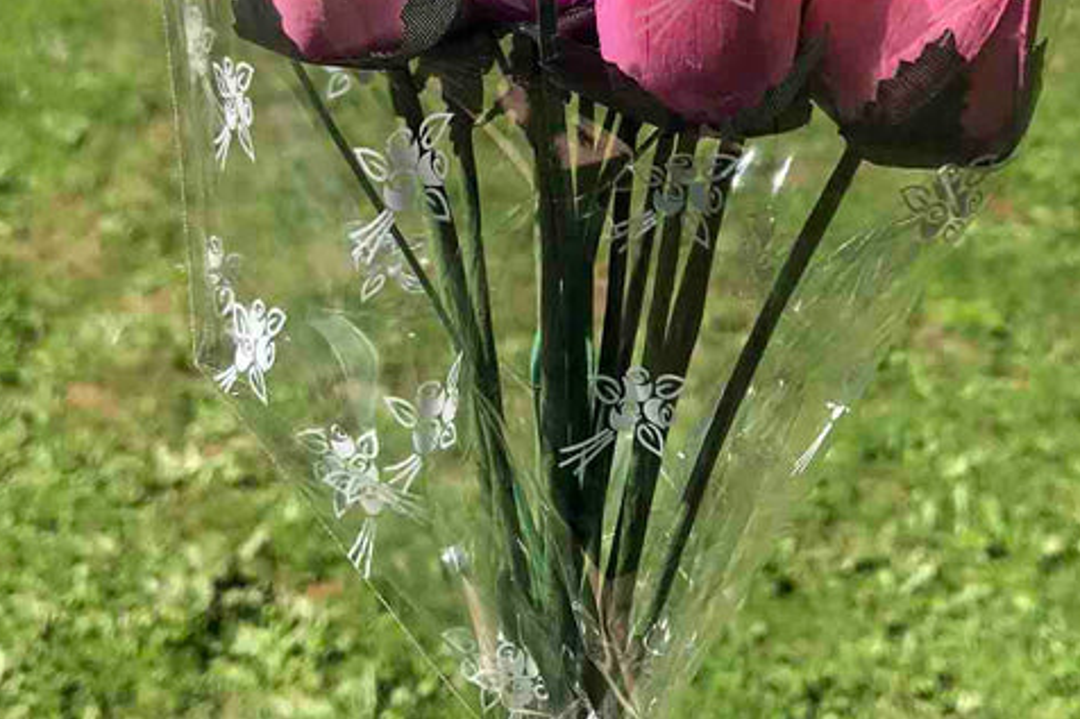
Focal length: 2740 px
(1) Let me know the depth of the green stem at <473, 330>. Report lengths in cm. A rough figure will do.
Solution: Around 47 centimeters.
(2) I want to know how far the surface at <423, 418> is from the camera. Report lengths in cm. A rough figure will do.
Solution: It's about 48 centimeters away.
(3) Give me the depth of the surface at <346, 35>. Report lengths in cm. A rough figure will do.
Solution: 42 centimeters.
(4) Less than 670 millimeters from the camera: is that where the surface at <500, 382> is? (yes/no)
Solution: yes
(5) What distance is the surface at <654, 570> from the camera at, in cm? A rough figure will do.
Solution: It's 49 centimeters away.
